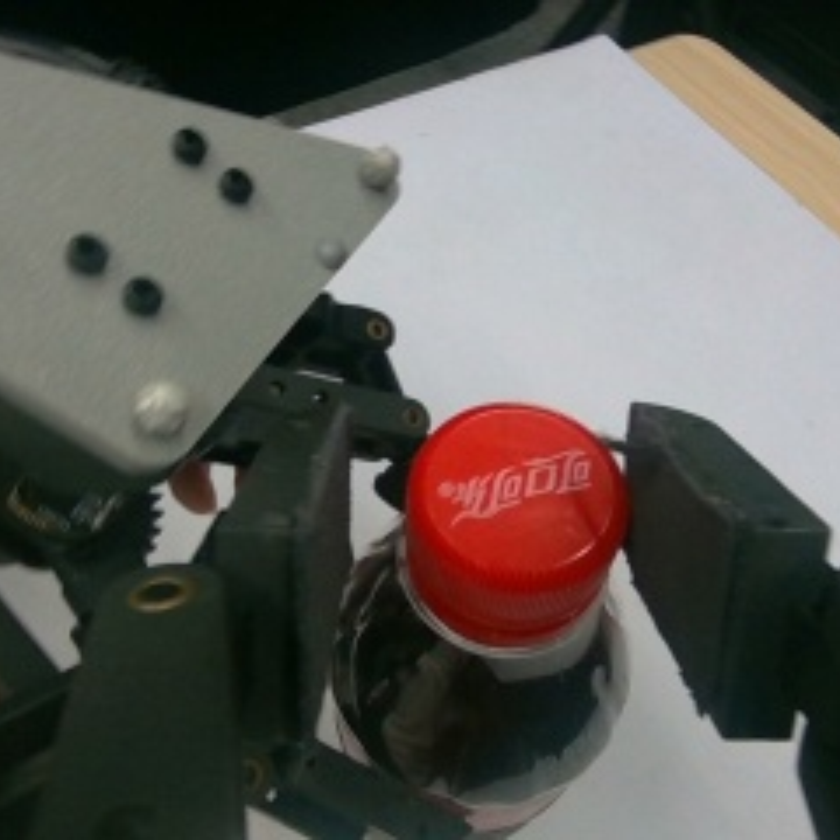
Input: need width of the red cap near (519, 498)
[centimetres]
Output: 2.5 centimetres.
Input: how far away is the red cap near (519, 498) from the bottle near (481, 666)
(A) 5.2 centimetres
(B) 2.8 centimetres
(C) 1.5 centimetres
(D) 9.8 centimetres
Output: B
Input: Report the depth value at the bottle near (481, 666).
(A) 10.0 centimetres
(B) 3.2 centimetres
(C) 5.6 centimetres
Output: A
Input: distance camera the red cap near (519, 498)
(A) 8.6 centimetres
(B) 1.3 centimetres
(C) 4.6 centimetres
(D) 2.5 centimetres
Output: A
